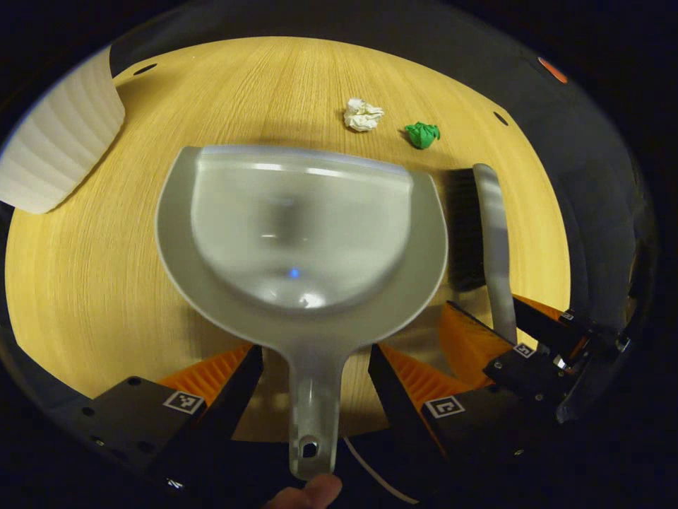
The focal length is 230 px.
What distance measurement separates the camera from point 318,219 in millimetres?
160

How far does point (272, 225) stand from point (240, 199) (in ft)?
0.11

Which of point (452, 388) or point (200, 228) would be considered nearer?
point (452, 388)

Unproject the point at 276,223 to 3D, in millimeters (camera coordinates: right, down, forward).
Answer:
(-44, -25, 153)

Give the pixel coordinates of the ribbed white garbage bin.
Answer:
(61, 142)

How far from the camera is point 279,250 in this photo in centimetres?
15.2

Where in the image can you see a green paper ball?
(422,134)

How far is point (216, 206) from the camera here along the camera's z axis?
0.468ft

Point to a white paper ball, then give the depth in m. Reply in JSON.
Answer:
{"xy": [363, 114], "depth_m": 0.205}

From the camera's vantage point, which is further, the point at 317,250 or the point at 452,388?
the point at 317,250

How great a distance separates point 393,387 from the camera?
0.10 m

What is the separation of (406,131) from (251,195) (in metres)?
0.23

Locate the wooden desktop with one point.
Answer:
(89,283)

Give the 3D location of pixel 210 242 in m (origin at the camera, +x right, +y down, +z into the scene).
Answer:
(-0.089, -0.010, 0.139)

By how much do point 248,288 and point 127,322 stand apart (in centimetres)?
12.6

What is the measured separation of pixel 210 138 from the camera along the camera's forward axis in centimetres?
17.2

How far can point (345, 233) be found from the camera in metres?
0.16

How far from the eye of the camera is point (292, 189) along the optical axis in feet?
0.51

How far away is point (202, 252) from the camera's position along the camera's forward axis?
0.14 meters

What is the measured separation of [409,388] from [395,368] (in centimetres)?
2.0
